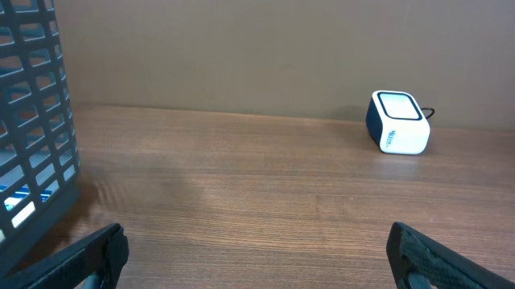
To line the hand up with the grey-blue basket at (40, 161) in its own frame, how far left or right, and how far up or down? 22.2cm left, 5.9cm down.
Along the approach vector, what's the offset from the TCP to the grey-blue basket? ~15.7cm.
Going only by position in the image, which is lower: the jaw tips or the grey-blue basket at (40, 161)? The jaw tips.
